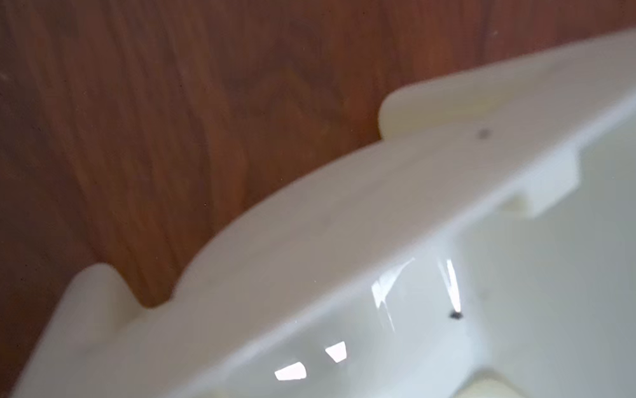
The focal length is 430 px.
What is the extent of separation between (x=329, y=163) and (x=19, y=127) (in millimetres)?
61

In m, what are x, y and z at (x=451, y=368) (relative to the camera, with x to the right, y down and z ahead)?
(0.038, 0.045, 0.120)

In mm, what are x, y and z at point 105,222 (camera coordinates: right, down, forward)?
(-42, 4, 82)

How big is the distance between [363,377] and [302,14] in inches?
3.22

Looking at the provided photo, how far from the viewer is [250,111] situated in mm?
90

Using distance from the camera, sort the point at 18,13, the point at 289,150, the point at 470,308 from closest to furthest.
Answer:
the point at 18,13 → the point at 289,150 → the point at 470,308

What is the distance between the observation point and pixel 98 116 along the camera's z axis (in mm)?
80

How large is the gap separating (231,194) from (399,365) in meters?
0.063

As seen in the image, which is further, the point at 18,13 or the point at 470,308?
the point at 470,308

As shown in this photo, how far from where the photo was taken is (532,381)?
0.420ft

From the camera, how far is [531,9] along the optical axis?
0.114 meters

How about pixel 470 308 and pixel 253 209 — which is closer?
pixel 253 209

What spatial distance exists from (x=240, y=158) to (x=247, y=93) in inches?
0.48

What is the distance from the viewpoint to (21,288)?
7.7cm

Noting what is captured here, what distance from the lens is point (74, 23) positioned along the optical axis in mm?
77

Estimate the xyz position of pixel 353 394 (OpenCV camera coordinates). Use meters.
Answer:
(0.009, 0.049, 0.109)

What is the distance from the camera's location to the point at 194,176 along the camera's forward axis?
8.8 centimetres

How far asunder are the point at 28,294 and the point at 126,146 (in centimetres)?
3.3

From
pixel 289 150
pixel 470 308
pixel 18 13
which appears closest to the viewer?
pixel 18 13

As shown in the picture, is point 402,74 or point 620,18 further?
point 620,18

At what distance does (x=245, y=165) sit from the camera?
0.091m

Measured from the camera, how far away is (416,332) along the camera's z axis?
11.3cm

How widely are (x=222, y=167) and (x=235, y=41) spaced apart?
2.3cm
